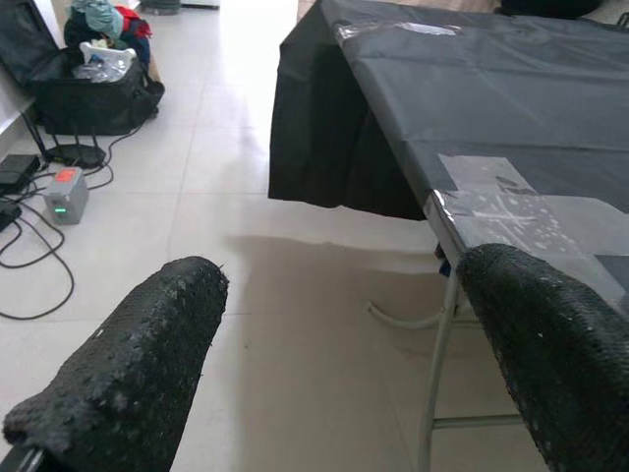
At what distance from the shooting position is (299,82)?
2.565 feet

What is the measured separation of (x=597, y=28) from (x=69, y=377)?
3.120 feet

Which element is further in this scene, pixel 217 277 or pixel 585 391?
pixel 217 277

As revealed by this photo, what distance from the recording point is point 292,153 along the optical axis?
889 mm

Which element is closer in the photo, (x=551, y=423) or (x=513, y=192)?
(x=551, y=423)

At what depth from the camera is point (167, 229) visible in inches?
47.66

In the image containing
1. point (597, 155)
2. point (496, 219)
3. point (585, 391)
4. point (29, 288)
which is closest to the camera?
point (585, 391)

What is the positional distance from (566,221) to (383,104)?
7.50 inches

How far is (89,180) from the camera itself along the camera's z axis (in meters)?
1.354

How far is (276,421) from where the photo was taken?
81.8 cm

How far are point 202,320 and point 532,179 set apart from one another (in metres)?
0.269

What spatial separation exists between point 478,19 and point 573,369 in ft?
2.508

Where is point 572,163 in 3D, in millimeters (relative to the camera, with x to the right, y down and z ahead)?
(195, -57, 306)

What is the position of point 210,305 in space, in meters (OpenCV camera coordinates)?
(-0.025, 0.016, 0.093)

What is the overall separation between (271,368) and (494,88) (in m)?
0.725

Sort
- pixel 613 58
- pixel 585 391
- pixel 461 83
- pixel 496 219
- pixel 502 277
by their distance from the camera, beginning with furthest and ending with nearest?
pixel 613 58
pixel 461 83
pixel 496 219
pixel 502 277
pixel 585 391

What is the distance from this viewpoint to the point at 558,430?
67mm

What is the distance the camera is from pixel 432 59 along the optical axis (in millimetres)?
463

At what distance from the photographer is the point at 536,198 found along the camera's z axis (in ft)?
0.863

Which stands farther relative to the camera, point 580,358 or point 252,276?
point 252,276

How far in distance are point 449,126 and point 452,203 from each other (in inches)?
4.50

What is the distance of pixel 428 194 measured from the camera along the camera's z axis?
0.262 meters

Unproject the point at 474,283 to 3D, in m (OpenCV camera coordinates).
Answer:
(0.038, 0.011, 0.096)
